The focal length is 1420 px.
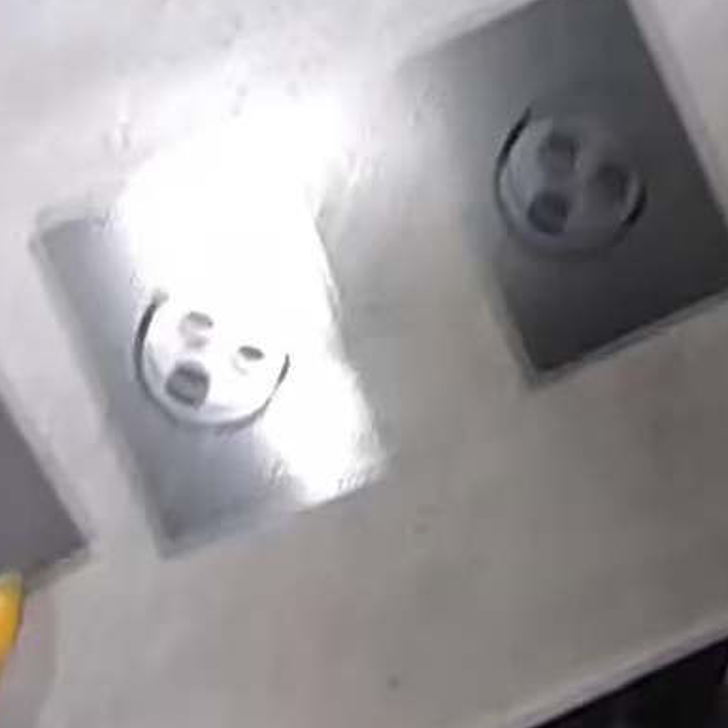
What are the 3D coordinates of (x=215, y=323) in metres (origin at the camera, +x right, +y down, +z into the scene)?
(-0.037, -0.010, 0.356)

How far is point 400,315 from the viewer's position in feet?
1.165

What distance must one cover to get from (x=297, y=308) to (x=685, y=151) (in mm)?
104

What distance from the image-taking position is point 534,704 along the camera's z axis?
36.5cm

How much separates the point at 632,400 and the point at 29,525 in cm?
15.5

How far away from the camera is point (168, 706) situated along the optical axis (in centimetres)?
36.2

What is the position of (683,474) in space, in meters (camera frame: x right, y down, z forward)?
(0.082, 0.028, 0.361)

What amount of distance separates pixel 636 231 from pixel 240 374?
10.5 centimetres

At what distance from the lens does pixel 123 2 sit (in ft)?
1.140

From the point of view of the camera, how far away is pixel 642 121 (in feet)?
1.155

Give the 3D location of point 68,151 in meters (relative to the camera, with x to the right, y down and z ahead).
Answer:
(-0.072, -0.052, 0.350)

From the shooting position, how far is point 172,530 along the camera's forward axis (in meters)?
0.359

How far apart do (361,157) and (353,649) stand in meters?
0.124

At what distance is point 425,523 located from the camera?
361mm

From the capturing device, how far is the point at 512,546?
1.188 feet

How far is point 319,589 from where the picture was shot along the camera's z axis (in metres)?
0.361

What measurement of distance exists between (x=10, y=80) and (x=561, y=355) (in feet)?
0.498

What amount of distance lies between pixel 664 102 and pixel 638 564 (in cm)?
11.7
